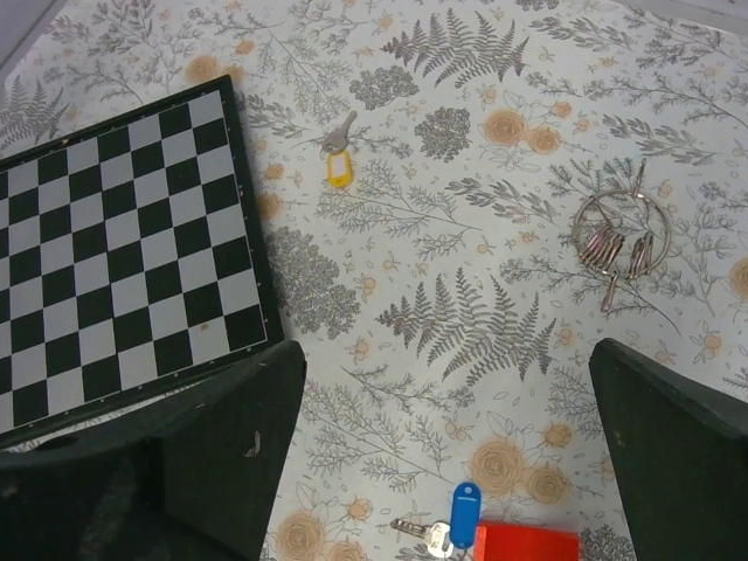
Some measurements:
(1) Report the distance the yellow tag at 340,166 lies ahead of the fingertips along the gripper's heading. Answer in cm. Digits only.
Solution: 33.4
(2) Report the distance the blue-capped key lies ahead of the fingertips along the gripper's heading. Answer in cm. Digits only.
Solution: 3.0
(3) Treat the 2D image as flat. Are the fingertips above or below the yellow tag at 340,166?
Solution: below
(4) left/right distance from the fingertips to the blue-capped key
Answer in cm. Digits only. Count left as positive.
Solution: -1.2
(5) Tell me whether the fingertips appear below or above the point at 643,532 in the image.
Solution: above
